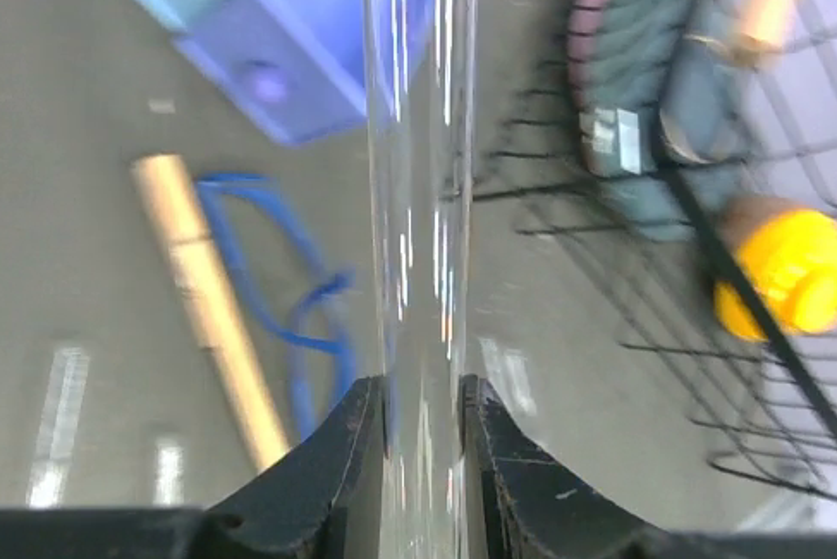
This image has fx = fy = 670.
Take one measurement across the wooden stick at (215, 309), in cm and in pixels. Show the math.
Actual span ≈ 2.4 cm
Edge pixels: (191, 319), (236, 302)
Apparent span = √((236 - 191)² + (319 - 302)²) = 48 px
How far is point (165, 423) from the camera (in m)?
0.310
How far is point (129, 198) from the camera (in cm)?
30.2
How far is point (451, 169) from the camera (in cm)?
12.1
